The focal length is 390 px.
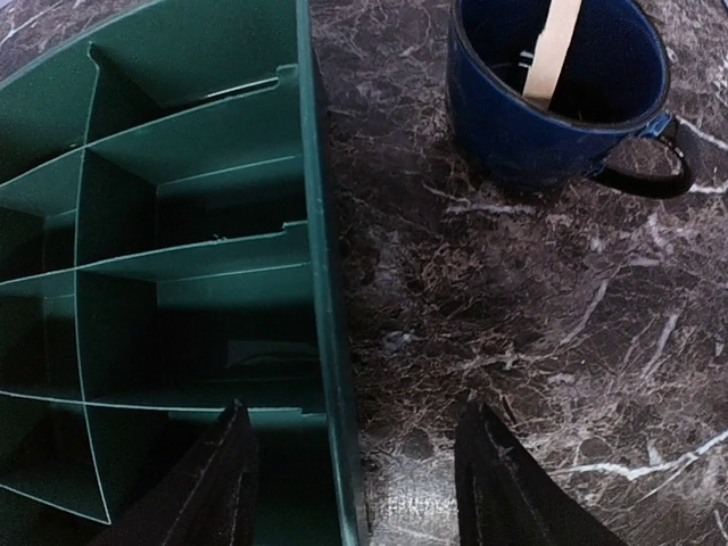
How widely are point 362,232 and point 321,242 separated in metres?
0.091

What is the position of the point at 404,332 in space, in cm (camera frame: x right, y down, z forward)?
(2.6, 3.1, 19.6)

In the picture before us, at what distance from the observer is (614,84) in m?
0.142

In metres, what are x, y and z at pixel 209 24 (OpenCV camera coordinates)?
(-0.074, -0.127, 0.163)

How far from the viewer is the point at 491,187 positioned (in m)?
0.203

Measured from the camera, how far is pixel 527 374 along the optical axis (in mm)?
183

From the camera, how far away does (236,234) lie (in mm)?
213

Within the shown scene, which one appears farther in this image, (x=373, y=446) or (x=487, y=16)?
(x=373, y=446)

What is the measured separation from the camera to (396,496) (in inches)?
7.04

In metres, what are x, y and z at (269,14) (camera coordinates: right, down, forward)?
(-0.043, -0.130, 0.164)

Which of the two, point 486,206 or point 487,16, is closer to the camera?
point 487,16

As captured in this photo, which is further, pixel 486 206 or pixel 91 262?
pixel 486 206

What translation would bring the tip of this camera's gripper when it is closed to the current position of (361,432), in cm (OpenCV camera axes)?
(0.3, 3.1, 9.5)

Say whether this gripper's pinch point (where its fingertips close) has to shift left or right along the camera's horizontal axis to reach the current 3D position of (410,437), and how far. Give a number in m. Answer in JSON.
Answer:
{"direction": "right", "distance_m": 0.028}

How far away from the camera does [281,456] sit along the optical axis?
0.192 m

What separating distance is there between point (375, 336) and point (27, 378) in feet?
0.803

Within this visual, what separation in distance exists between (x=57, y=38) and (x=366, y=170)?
0.337 m

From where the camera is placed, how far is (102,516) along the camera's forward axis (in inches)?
5.22

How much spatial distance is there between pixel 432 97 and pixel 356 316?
14.1 cm

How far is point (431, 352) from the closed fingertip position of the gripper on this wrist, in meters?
0.107

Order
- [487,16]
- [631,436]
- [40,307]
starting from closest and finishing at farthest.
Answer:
1. [487,16]
2. [631,436]
3. [40,307]

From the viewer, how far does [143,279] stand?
20.1 cm

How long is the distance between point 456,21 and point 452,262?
119 millimetres

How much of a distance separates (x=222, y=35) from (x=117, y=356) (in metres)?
0.176

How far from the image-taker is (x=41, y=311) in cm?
22.1

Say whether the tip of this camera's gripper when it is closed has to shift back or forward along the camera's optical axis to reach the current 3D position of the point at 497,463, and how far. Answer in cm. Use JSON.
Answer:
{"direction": "back", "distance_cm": 2.5}

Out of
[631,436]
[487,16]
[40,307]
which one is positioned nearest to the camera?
[487,16]
